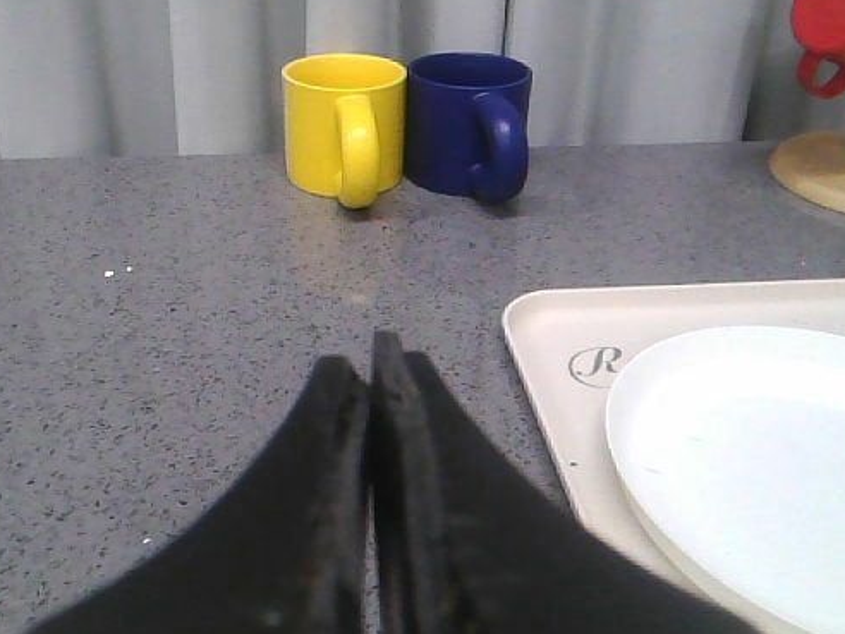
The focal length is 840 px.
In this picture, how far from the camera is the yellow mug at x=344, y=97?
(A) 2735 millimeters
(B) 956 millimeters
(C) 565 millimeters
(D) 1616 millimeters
C
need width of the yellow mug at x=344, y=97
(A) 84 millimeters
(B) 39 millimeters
A
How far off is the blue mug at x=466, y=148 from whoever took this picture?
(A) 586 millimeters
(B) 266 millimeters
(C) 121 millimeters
A
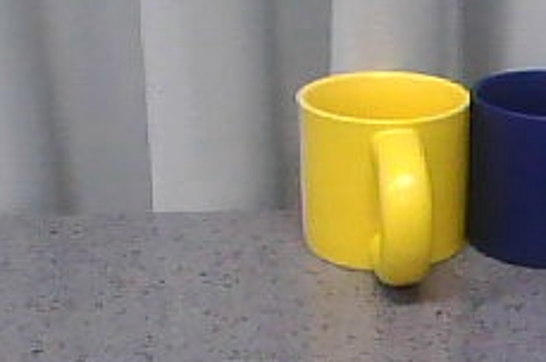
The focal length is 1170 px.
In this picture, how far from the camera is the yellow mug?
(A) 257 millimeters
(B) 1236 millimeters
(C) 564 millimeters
C
